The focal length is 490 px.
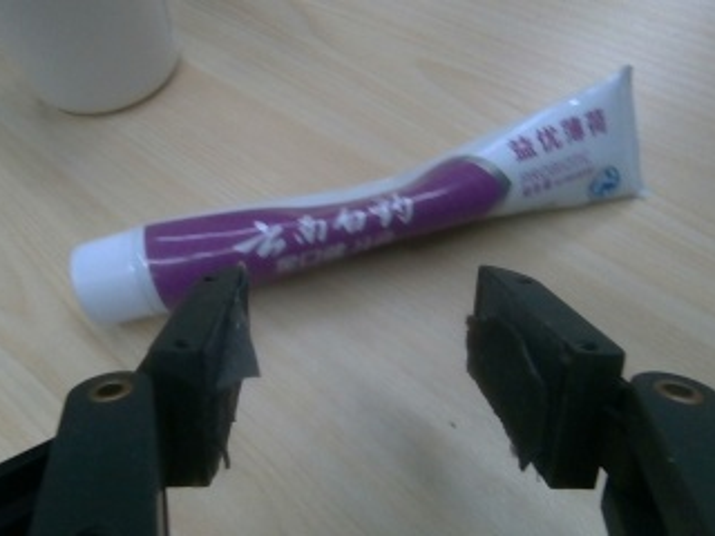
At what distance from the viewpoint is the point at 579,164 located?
0.542ft

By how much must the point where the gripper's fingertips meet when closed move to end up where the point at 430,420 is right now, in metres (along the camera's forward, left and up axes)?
(0.030, -0.022, -0.038)

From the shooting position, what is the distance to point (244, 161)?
196 millimetres

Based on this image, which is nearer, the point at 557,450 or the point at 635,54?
the point at 557,450

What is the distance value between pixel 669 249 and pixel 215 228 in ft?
0.496

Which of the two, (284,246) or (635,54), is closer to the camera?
(284,246)

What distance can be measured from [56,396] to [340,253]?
100mm

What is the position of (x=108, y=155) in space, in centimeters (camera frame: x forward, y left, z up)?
(19.8, 10.6, 4.8)

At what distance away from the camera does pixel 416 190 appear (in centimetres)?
14.9

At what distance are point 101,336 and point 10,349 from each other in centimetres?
3.1

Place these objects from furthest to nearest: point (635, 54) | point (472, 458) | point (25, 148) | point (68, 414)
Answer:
point (635, 54), point (25, 148), point (472, 458), point (68, 414)

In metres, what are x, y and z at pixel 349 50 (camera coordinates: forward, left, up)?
(0.235, 0.004, 0.105)

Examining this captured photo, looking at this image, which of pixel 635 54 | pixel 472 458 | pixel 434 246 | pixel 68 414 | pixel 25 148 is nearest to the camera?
pixel 68 414

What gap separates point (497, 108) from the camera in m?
0.214

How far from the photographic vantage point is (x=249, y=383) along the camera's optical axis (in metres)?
0.148

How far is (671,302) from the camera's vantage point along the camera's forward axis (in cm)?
16.3

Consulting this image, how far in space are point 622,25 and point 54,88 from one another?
0.869 ft

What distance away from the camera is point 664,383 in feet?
0.233

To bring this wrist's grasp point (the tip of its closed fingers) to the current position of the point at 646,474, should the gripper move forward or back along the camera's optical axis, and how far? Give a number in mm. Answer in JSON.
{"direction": "back", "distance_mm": 50}

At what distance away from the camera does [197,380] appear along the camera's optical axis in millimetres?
68

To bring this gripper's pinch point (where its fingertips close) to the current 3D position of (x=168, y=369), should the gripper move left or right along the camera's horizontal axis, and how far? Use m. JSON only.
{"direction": "left", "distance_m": 0.026}

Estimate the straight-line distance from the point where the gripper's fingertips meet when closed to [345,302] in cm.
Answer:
5.0

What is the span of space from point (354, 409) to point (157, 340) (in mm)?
86

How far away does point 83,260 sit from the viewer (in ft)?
0.449

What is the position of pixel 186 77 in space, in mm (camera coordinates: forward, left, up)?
(224, 81, 91)

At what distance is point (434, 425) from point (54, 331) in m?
0.128
